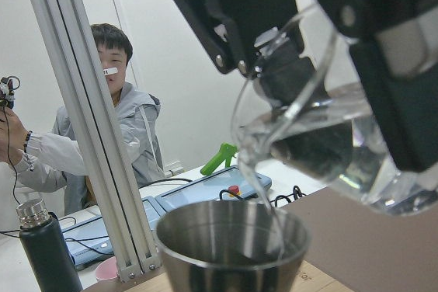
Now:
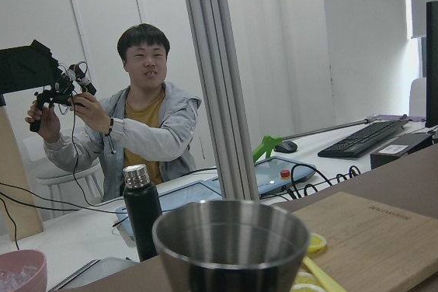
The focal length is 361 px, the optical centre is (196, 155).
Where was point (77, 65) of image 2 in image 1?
[9, 78]
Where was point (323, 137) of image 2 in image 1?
hidden
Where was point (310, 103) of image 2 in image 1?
hidden
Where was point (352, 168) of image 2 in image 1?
[295, 188]
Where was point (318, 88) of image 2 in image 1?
hidden
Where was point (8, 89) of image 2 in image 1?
out of view
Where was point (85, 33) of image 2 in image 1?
hidden
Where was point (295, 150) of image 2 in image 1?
hidden
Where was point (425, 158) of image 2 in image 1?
hidden
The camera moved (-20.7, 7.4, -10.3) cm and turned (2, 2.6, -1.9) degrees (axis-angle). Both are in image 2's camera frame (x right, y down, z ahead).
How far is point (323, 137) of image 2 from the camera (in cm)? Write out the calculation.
Match in image 1: hidden, so can't triangulate
Estimated depth ≈ 155.0 cm
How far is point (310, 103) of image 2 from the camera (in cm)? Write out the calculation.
Match in image 1: hidden, so can't triangulate
Estimated depth ≈ 254.8 cm
